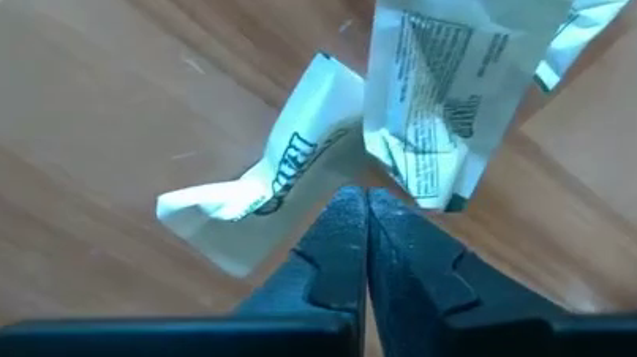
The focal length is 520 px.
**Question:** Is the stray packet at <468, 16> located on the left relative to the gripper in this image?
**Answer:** No

